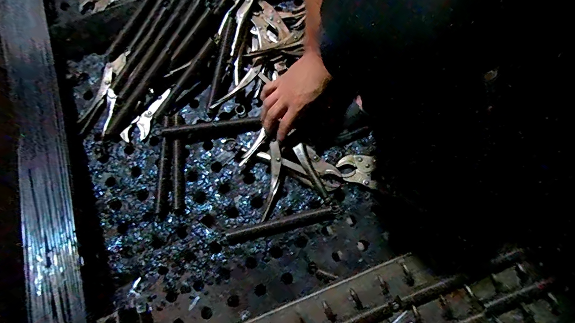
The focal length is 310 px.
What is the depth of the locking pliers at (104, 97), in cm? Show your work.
Opposite edges: (129, 49), (79, 134)
Real size across the view: about 20.6 cm
Size in the image = sqrt((129 - 79)^2 + (134 - 49)^2) = 99 px
Distance = focal length * real size / size in the image = 310 * 20.6 / 99 = 64.5 cm
